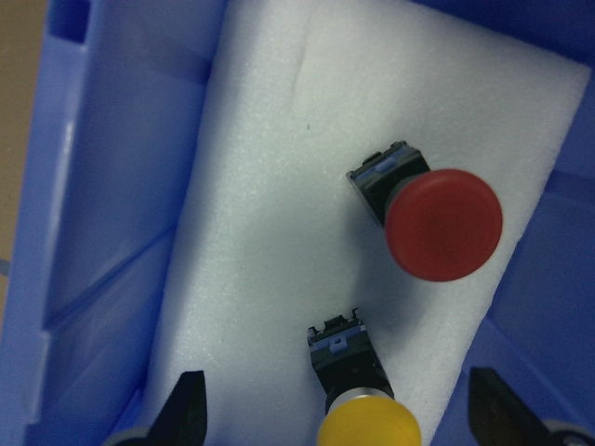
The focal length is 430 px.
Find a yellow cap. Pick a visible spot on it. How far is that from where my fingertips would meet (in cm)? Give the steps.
Where the fingertips would meet: pixel (333, 379), depth: about 16.0 cm
Yellow cap: pixel (368, 420), depth: about 15.5 cm
Ahead = object depth - fingertip depth = 15.5 - 16.0 = -0.5 cm
Right of the fingertips: about 1.2 cm
Down from the fingertips: about 1.3 cm
Distance = sqrt(ahead^2 + right^2 + down^2) = sqrt((-0.5)^2 + 1.2^2 + 1.3^2) = 1.8 cm
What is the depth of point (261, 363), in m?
0.237
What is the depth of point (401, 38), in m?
0.201
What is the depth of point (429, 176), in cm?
13.6
